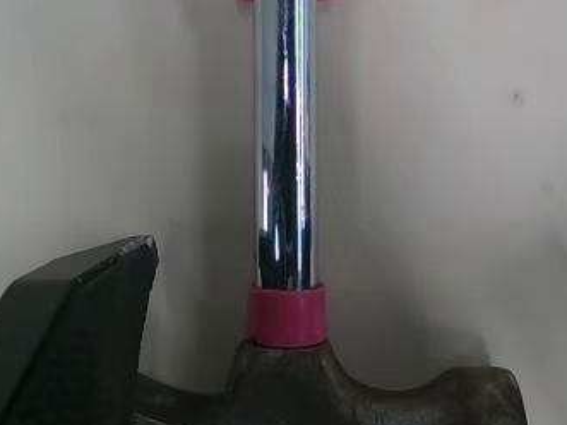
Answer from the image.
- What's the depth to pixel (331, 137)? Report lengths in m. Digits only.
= 0.104
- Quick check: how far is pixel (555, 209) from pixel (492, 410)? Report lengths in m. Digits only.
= 0.033
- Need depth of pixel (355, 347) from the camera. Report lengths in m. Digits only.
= 0.106
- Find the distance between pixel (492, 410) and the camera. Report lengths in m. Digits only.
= 0.095
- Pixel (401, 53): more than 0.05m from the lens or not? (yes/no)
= Yes
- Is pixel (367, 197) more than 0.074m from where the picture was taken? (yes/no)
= Yes
